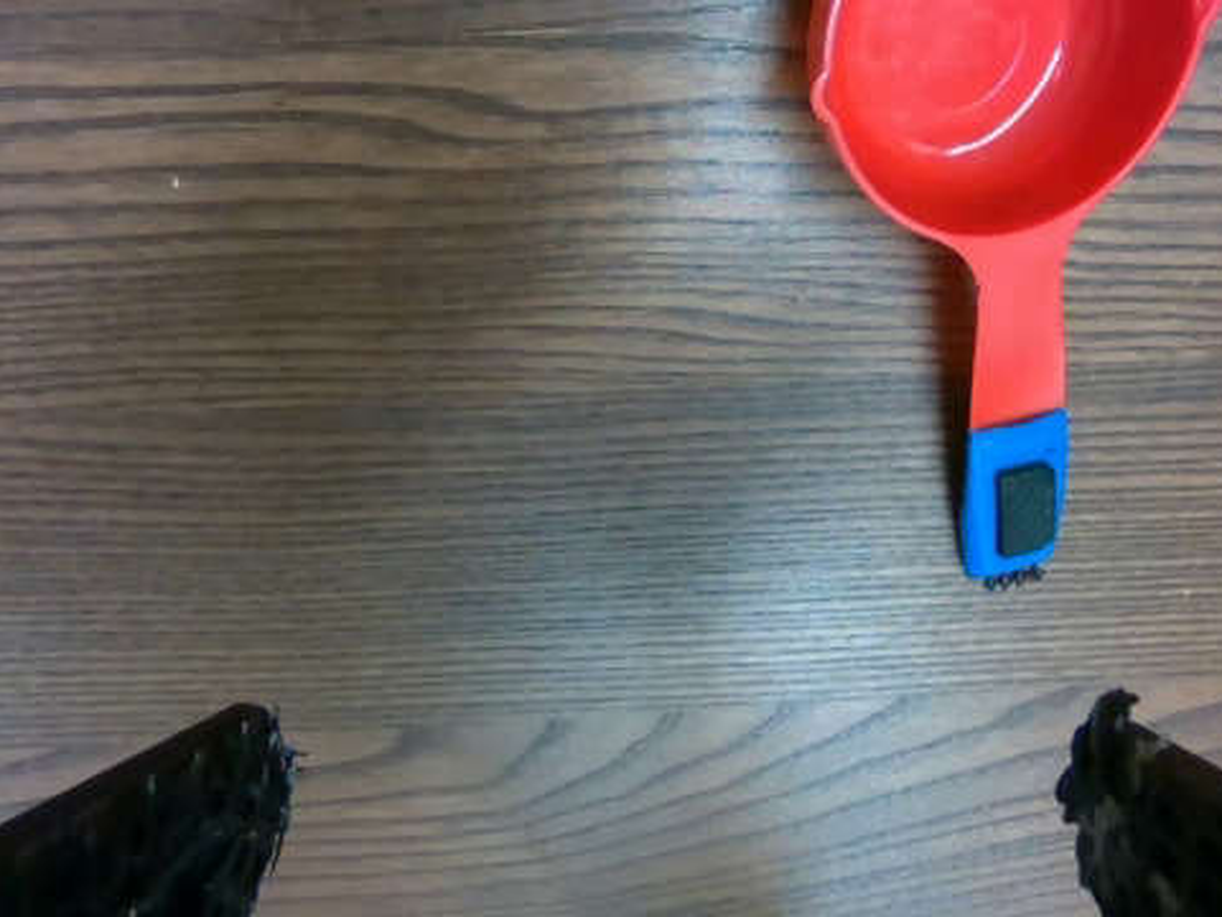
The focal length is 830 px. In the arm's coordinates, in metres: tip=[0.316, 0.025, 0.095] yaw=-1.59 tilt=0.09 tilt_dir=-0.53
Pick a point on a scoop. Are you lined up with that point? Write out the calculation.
Scoop: at (996, 103)
Spot straight below the gripper: (666, 441)
Offset right in the image ≈ 0.065 m
Offset up in the image ≈ 0.073 m
Image right, in the arm's axes = (cos(yaw), sin(yaw)) = (cos(-1.59), sin(-1.59)) = (-0.019, -1.000)
Image up, in the arm's axes = (-sin(yaw), cos(yaw)) = (1.000, -0.019)
Move = offset right · image right + offset up · image up = 0.065 · (-0.019, -1.000) + 0.073 · (1.000, -0.019) = (0.072, -0.066) m
Target = tip + move = (0.316, 0.025) + (0.072, -0.066) = (0.388, -0.041) m
Distance to move = √(0.072² + (-0.066)²) = 0.098 m
Lined up (within 0.02 m)? 0.098 ≥ 0.02, so no
